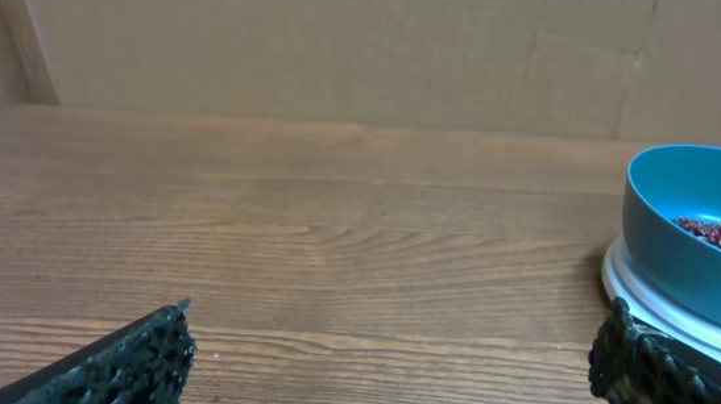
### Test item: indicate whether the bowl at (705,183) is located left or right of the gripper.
Right.

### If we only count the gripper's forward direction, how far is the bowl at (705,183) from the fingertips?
~9.9 inches.

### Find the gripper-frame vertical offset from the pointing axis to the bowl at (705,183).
Down by 3.5 inches.

